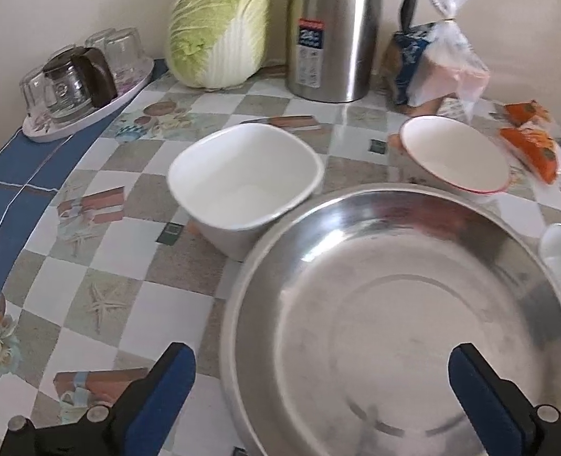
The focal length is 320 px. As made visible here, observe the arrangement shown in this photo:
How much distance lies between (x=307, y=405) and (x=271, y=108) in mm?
361

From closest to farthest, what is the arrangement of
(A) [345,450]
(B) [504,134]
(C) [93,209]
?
(A) [345,450] → (C) [93,209] → (B) [504,134]

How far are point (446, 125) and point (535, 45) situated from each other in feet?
1.126

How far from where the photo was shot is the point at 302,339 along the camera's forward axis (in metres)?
0.193

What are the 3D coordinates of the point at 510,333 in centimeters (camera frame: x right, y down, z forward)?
(16.8, 7.5, 18.3)

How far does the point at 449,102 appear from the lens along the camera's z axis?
36.4 cm

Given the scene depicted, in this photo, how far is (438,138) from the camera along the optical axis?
298 mm

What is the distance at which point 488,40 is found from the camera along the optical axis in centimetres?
39.2

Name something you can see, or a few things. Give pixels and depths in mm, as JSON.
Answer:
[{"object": "steel thermos jug", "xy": [337, 11], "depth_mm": 327}, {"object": "cabbage", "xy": [221, 17], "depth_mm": 335}, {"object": "big steel basin", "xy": [399, 342], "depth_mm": 188}, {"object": "white square bowl", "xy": [242, 179], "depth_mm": 308}, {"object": "strawberry-patterned bowl", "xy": [452, 154], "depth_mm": 301}]

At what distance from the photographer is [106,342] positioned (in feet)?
0.717

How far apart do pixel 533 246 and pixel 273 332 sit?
284 millimetres

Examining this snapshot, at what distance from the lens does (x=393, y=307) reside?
0.666 feet

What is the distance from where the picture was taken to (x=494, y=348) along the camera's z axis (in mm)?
180

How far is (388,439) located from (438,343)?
7.3cm

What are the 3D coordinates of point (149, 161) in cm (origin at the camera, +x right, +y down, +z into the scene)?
(-15.3, -7.8, 34.9)

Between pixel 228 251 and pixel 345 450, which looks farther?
pixel 228 251

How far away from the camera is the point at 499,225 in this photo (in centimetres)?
20.2

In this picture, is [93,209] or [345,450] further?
[93,209]
